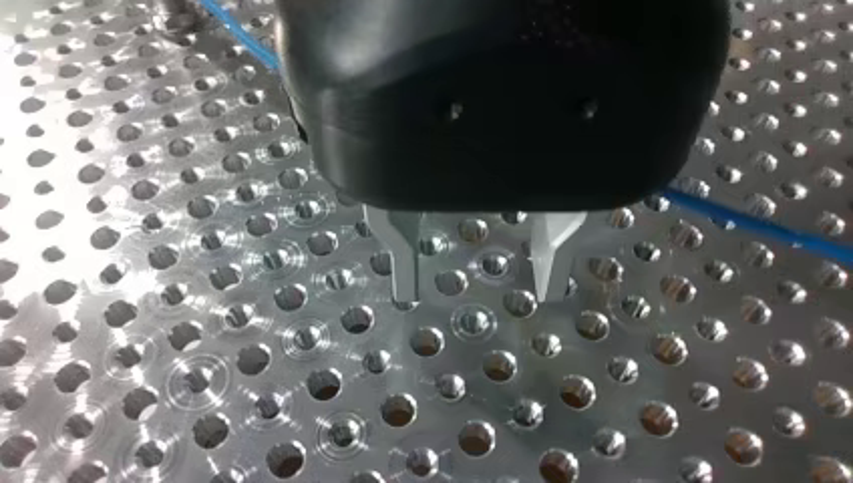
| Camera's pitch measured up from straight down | 37° |
